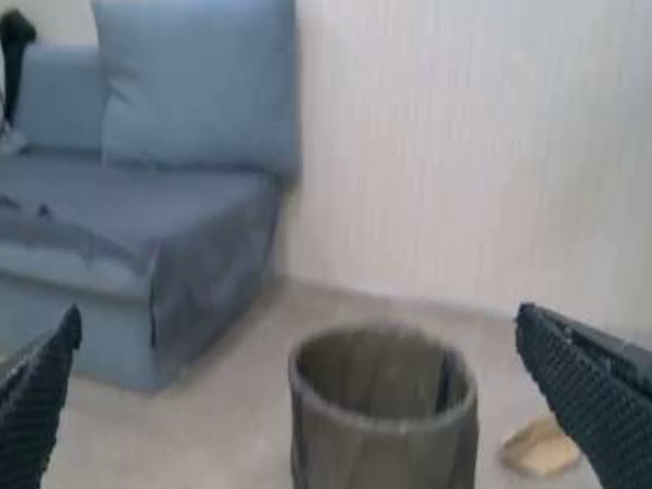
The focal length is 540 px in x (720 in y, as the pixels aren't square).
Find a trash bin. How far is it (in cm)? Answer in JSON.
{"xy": [382, 394], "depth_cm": 84.6}
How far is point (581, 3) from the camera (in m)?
1.403
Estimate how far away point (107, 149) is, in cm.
177.2
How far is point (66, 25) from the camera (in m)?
1.947
